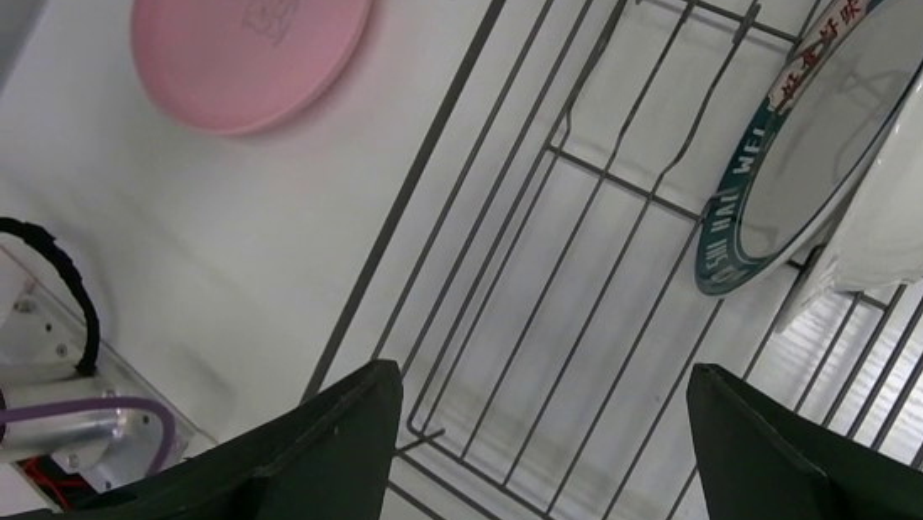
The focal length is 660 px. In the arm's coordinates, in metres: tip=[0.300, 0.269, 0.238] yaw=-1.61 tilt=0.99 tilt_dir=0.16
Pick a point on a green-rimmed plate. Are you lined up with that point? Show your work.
Green-rimmed plate: pixel (812, 135)
Where the gripper would land if lowered straight down: (668, 362)
Offset right in the image ~ 0.079 m
Offset up in the image ~ 0.106 m
Image right, in the arm's axes = (cos(yaw), sin(yaw)) = (cos(-1.61), sin(-1.61)) = (-0.039, -0.999)
Image up, in the arm's axes = (-sin(yaw), cos(yaw)) = (0.999, -0.039)
Move = offset right * image right + offset up * image up = 0.079 * (-0.039, -0.999) + 0.106 * (0.999, -0.039) = (0.103, -0.083) m
Target = tip + move = (0.300, 0.269) + (0.103, -0.083) = (0.403, 0.186) m
Distance to move = sqrt(0.103**2 + (-0.083)**2) = 0.132 m
Lined up (within 0.02 m)? 0.132 >= 0.02, so no
